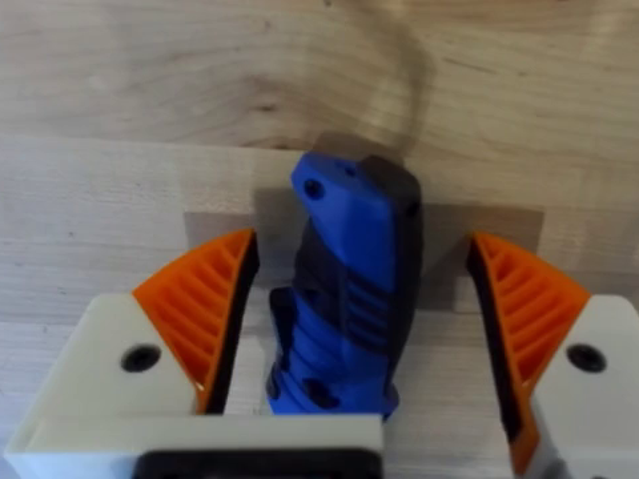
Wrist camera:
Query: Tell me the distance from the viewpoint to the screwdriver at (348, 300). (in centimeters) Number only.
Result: 17.2
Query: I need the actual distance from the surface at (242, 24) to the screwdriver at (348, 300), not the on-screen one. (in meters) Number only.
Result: 0.103
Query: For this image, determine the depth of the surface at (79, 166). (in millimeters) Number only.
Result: 202
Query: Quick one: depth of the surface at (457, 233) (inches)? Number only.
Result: 7.8
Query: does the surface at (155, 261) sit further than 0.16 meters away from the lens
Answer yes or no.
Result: Yes.
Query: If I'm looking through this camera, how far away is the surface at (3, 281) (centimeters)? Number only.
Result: 23.2
